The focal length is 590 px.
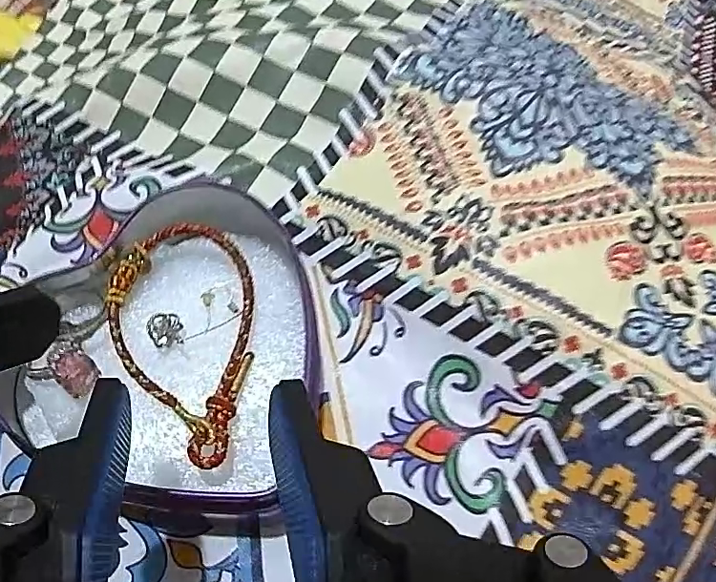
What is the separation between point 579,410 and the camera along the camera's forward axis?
16.9 centimetres

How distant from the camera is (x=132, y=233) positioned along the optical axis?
6.78 inches

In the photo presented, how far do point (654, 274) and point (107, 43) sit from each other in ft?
0.99

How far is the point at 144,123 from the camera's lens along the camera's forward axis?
22.8 cm

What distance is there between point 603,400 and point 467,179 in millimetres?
86

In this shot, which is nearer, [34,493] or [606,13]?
[34,493]

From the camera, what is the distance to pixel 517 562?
0.264ft

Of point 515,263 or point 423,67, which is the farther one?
point 423,67

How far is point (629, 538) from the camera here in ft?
0.51

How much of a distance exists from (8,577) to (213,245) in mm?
128

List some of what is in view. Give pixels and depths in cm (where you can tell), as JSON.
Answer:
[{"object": "pink-stone ring", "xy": [73, 373]}, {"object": "purple heart-shaped jewelry box", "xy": [210, 200], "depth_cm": 17.8}]

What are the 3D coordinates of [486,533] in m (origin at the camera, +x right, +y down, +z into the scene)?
(0.041, 0.069, 0.160)

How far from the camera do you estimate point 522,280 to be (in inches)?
7.15

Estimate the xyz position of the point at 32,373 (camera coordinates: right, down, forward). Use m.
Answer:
(-0.094, 0.026, 0.153)

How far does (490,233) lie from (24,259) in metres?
0.17

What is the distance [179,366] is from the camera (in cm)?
16.0

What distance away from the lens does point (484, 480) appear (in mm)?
169

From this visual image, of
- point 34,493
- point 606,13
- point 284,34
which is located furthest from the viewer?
point 606,13
